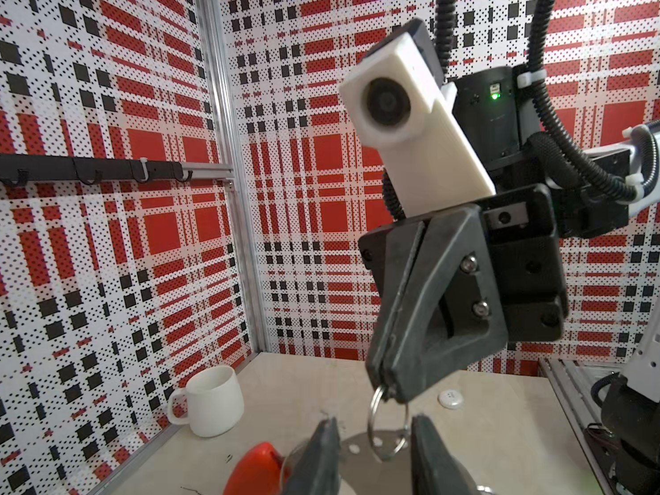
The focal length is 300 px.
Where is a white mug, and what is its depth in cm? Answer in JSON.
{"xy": [212, 391], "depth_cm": 52.9}
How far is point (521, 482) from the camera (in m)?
0.432
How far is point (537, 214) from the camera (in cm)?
14.0
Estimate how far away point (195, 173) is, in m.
0.631
